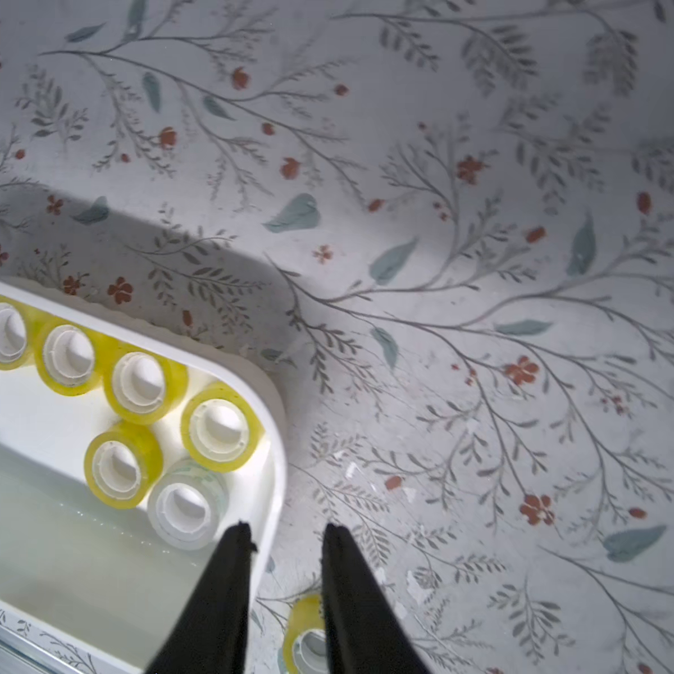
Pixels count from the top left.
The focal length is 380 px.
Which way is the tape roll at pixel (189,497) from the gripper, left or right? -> left
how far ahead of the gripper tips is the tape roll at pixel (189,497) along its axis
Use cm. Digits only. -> 11.5
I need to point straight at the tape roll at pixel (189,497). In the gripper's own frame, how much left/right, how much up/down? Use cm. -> left 7.0, then down 11.8
